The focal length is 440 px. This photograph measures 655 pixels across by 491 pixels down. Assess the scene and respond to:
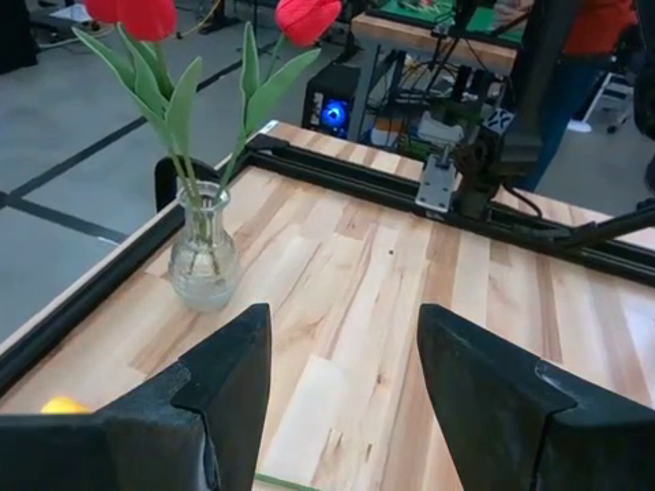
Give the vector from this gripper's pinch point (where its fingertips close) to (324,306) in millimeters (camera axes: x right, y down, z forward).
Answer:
(-9, 50, 403)

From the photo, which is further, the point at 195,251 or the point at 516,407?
the point at 195,251

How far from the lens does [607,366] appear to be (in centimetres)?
51.4

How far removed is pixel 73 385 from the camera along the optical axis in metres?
0.380

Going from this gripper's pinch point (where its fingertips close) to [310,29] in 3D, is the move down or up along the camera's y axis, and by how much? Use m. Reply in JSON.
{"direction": "up", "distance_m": 0.175}

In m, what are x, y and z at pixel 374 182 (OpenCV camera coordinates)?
(0.077, -0.105, 0.741)

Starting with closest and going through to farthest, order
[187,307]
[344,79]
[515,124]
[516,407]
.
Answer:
[516,407]
[187,307]
[515,124]
[344,79]

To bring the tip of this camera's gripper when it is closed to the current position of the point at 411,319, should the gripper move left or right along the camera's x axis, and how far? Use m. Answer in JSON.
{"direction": "right", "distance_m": 0.092}

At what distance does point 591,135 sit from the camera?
3.645 meters

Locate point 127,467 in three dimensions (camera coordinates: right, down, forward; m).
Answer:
(-0.018, 0.020, 0.038)

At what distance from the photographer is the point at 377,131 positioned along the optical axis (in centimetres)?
223.7

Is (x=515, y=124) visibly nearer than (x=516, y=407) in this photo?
No

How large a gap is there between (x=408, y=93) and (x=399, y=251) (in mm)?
2343

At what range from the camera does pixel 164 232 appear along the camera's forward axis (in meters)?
0.550

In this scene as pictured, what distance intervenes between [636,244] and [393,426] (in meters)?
0.563

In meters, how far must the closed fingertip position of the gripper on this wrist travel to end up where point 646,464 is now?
0.070

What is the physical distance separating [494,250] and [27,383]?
0.595 meters

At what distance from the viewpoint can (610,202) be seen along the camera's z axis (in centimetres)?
276.8

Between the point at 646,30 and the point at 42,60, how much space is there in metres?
3.807

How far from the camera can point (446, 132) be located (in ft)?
6.828

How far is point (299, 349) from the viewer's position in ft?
1.498

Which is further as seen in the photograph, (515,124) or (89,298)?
(515,124)

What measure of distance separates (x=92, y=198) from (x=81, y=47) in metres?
2.209

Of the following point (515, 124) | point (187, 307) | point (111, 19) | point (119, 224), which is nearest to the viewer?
point (111, 19)

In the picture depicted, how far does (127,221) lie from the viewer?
6.216ft

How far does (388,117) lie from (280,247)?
1.888 m

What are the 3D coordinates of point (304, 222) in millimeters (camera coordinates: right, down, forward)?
(-33, -32, 634)
